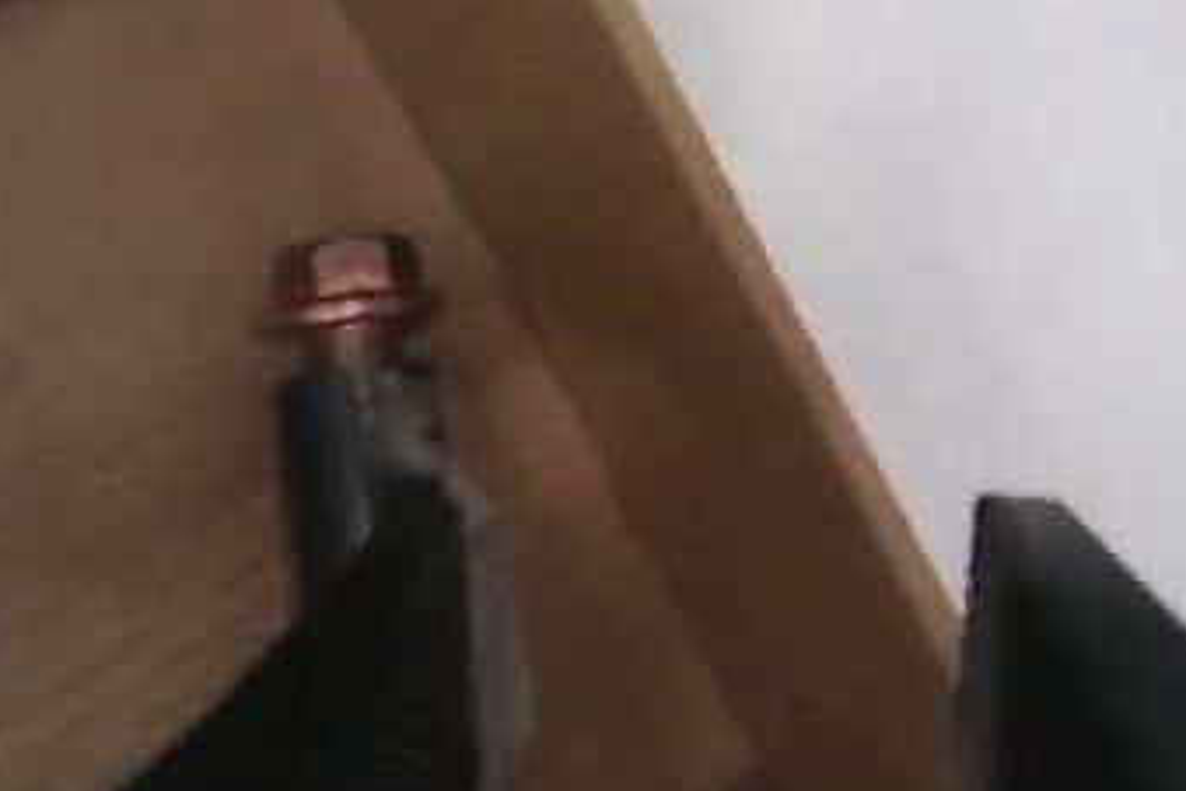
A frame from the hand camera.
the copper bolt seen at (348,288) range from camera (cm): 21.1
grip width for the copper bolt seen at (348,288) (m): 0.019
